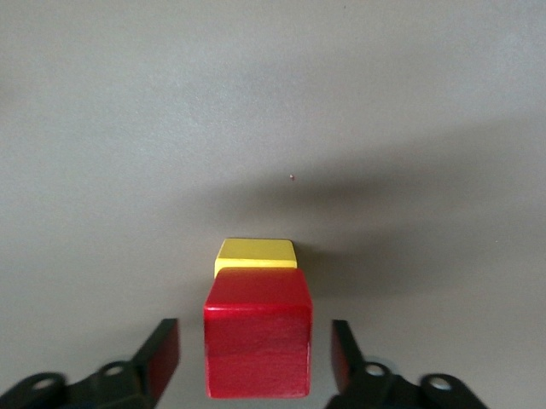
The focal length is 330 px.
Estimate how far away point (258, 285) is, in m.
0.165
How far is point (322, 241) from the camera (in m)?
0.241
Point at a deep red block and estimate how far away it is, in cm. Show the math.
Location: (257, 342)
Edges: (205, 332), (310, 332)
Span in the image = 310 - 205 = 105 px
True span ~ 4.7 cm
Distance from the camera = focal length * true span / span in the image = 330 * 4.7 / 105 = 14.8 cm
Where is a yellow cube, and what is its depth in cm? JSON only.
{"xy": [254, 252], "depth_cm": 20.8}
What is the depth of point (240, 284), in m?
0.167
